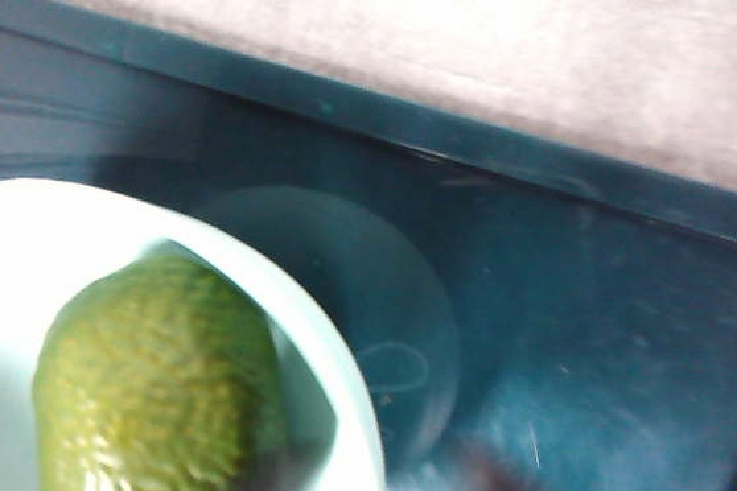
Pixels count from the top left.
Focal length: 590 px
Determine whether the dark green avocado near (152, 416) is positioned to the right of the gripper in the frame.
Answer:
no
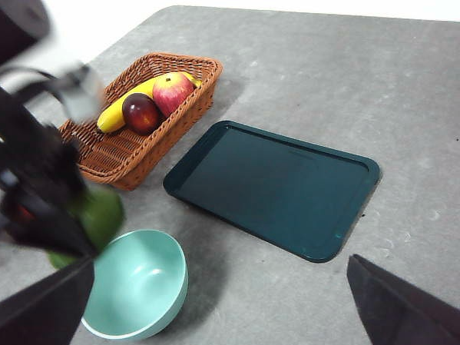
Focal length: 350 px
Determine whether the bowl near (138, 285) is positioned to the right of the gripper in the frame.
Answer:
no
